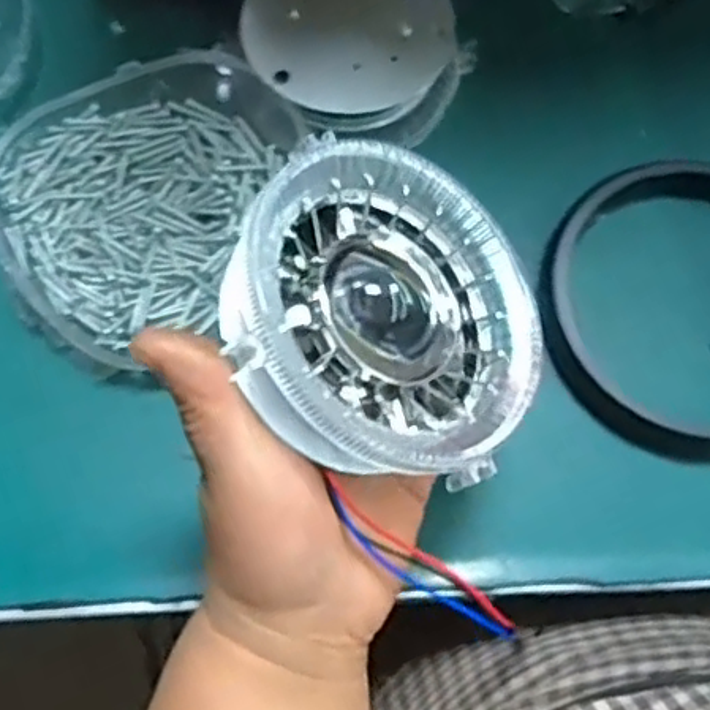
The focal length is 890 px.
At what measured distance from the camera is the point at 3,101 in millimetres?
424

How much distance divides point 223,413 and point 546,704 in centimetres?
19.5

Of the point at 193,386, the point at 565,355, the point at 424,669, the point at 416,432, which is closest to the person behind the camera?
the point at 193,386

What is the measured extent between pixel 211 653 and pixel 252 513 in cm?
5.8

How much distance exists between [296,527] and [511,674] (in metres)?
0.17

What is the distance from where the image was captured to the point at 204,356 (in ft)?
0.86

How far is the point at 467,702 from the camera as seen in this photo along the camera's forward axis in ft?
1.32

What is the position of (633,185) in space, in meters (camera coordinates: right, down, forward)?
(0.132, -0.081, 0.430)

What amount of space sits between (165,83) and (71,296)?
11.6 cm

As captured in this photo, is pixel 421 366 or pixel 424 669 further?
pixel 424 669

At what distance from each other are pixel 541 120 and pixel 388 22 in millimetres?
99

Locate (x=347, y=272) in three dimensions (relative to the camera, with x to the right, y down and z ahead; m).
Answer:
(-0.003, -0.028, 0.295)

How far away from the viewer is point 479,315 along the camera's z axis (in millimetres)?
326

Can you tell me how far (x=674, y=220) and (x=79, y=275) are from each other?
28.0cm

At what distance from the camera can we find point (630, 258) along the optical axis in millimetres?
422

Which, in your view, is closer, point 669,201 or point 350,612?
point 350,612

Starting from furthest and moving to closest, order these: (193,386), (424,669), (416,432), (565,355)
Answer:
(424,669), (565,355), (416,432), (193,386)

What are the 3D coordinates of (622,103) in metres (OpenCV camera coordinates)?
(0.137, -0.130, 0.463)

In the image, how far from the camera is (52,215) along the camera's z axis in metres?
0.41

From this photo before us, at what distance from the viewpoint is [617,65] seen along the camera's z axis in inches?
18.29

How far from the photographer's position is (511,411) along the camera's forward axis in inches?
11.83

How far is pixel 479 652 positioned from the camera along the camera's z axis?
0.43m

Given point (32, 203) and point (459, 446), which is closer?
point (459, 446)
